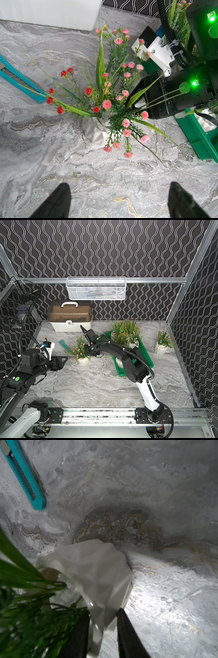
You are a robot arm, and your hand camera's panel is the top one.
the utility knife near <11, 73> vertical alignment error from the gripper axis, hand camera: Up by 0.7 centimeters.
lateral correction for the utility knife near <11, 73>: Left by 22.1 centimeters.
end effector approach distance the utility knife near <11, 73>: 23.9 centimeters.
